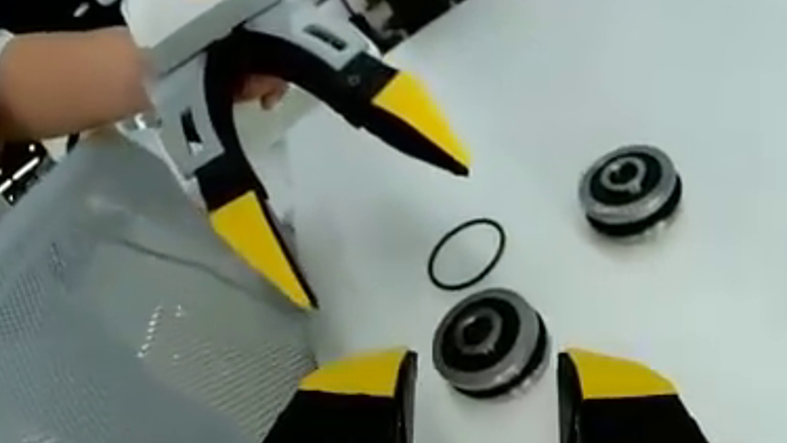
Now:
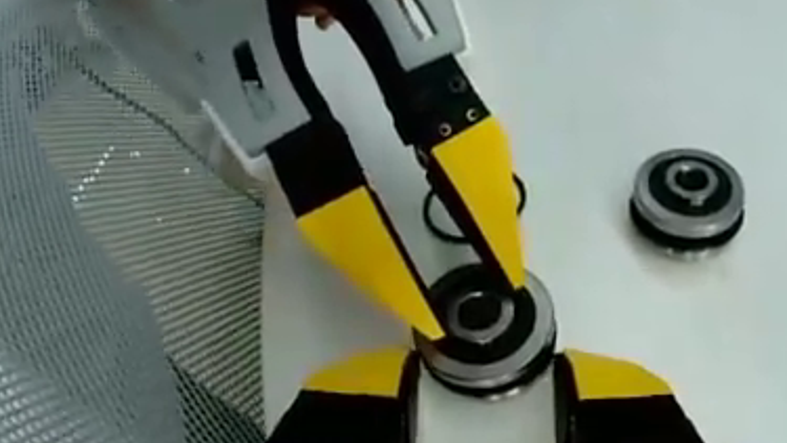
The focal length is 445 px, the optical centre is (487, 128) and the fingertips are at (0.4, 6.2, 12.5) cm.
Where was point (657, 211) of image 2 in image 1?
[603, 209]
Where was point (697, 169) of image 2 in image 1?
[627, 163]
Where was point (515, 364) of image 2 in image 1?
[509, 364]
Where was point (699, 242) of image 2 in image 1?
[647, 221]
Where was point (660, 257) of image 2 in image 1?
[619, 245]
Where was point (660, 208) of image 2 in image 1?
[604, 207]
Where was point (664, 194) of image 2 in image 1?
[605, 194]
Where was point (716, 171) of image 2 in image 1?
[644, 158]
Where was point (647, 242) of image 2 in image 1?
[606, 236]
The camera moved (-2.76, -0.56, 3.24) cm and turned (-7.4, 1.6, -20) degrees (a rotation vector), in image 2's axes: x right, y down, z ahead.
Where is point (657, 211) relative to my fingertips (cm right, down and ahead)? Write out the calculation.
Same point in image 1: (603, 209)
Lens distortion: too large to triangulate
Estimated depth ~ 13.7 cm
Right of the camera ~ 5.6 cm
Down from the camera ~ 2.7 cm
From the fingertips = (right, down, depth) - fingertips = (5.6, 2.7, 13.7) - (0.4, 6.2, 12.5) = (5.2, -3.5, 1.2) cm
Would closing now pinch that exact spot? no
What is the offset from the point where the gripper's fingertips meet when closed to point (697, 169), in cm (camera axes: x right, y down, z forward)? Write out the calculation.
Same point in image 1: (627, 163)
Lens distortion: too large to triangulate
Estimated depth ~ 14.5 cm
Right of the camera ~ 7.5 cm
Down from the camera ~ 1.4 cm
From the fingertips = (right, down, depth) - fingertips = (7.5, 1.4, 14.5) - (0.4, 6.2, 12.5) = (7.1, -4.8, 2.0) cm
Would closing now pinch that exact spot? no
